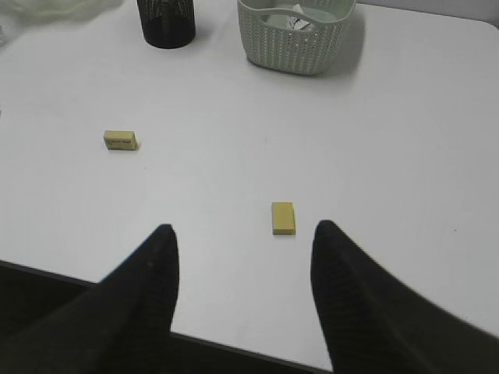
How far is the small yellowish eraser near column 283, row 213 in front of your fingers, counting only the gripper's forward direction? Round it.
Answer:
~23 centimetres.
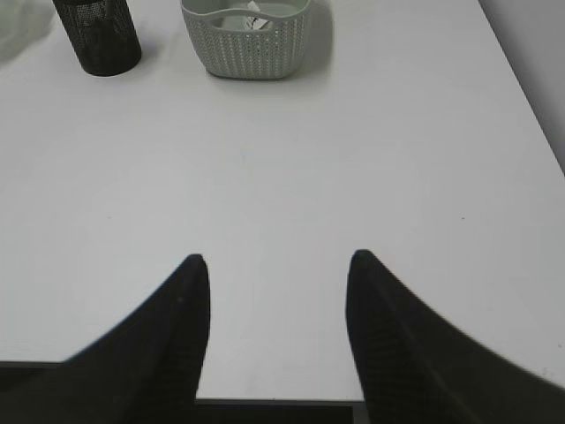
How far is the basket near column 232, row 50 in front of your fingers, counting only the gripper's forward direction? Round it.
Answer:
~41 centimetres.
